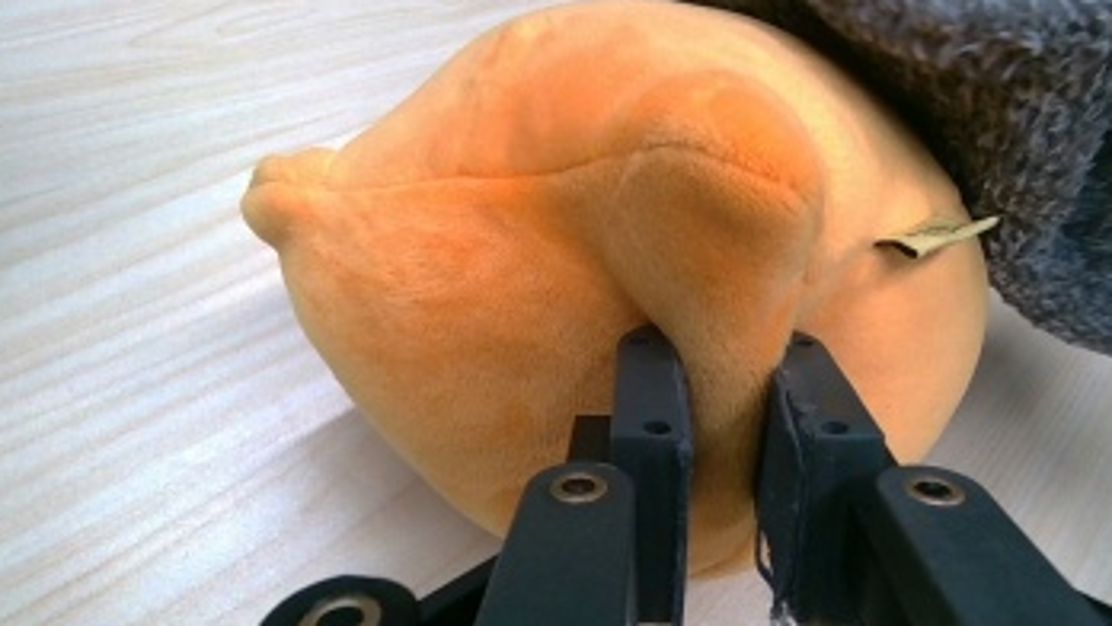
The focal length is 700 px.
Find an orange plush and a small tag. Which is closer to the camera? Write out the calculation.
Orange plush: at (682, 285), depth ≈ 9.1 cm
Small tag: at (934, 234), depth ≈ 11.2 cm
Comparison: 9.1 < 11.2
Answer: orange plush
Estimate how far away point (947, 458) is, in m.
0.215
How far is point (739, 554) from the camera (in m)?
0.108
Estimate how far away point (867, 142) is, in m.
0.107
